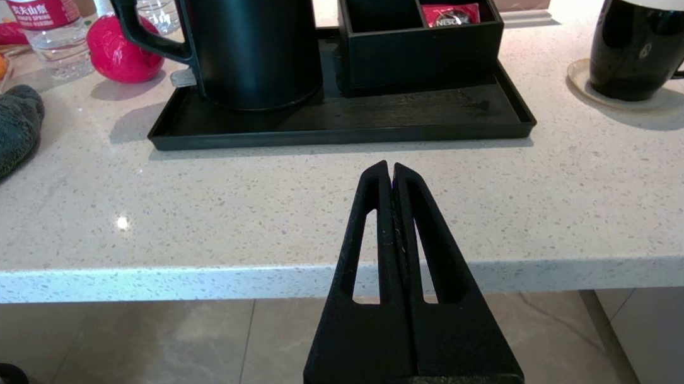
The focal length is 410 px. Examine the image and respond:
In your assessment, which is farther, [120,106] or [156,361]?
[156,361]

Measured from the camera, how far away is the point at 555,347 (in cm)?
106.0

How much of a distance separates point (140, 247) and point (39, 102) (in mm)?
257

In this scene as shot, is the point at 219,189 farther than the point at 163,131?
No

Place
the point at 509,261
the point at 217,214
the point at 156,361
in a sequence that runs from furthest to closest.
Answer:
the point at 156,361
the point at 217,214
the point at 509,261

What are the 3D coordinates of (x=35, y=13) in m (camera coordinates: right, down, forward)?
(-0.335, -0.195, 0.457)

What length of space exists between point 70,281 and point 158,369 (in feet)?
3.114

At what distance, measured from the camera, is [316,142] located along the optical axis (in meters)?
0.390

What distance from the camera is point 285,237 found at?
31.4 centimetres

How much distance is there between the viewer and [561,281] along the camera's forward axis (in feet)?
0.955

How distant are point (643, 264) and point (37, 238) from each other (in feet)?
1.498

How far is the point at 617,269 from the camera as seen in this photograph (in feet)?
0.931

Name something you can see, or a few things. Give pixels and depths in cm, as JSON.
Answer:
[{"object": "pale coaster", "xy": [582, 86], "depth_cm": 42.7}]

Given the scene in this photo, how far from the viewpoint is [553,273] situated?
28.7cm

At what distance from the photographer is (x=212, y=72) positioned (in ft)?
1.350

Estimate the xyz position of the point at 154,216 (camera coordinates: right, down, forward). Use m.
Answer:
(-0.152, 0.020, 0.337)

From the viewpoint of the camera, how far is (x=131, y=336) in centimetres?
118.4

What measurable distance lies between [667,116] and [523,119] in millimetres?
145
